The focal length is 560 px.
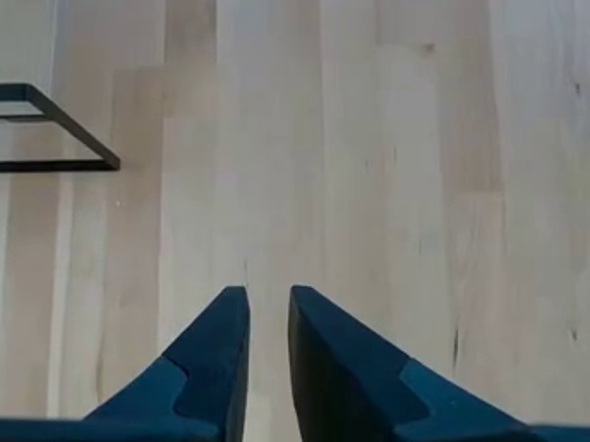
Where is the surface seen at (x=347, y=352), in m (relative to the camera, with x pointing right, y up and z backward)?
(0.007, -0.018, -0.078)

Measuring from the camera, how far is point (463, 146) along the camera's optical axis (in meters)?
0.48

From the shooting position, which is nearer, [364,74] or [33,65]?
[33,65]

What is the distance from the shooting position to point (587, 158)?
1.581 ft

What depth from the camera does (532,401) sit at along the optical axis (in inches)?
17.80

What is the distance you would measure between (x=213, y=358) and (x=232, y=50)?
0.46 metres

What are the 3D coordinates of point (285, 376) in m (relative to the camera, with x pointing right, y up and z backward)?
(-0.009, -0.125, -0.453)

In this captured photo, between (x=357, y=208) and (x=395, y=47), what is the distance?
14.6 cm

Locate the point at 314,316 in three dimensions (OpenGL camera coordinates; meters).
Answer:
(0.003, -0.015, -0.092)

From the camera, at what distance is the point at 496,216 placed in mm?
474

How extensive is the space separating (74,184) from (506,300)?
14.68 inches

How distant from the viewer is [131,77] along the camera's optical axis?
0.49 m

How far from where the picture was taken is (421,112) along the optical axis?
48.6 centimetres

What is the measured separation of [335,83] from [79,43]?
23.9cm

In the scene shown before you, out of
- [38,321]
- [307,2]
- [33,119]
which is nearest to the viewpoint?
[33,119]

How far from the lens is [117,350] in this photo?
0.45m

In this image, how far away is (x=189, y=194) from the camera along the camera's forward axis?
47.4 cm

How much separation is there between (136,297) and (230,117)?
0.579 ft

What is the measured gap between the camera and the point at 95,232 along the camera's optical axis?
1.535 feet

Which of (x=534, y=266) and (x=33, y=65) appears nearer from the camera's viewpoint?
(x=33, y=65)

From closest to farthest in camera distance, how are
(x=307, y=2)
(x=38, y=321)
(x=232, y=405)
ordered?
(x=232, y=405)
(x=38, y=321)
(x=307, y=2)

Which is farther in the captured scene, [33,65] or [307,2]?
[307,2]

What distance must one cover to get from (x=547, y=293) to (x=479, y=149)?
0.12m
